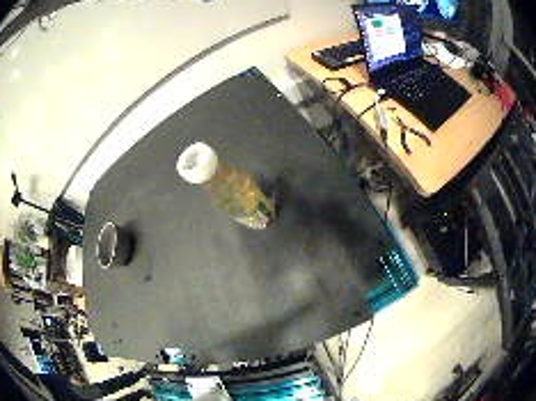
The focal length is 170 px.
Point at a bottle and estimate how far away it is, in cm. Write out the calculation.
Pixel: (232, 189)
Opposite edges: (215, 202), (239, 171)
Size in the image = √((239 - 215)² + (202 - 171)²) = 39 px
Physical size ≈ 5.0 cm
Depth = focal length · physical size / size in the image = 170 · 5.0 / 39 = 21.8 cm
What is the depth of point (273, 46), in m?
0.634
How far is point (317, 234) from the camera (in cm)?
31.1
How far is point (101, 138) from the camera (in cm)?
66.2
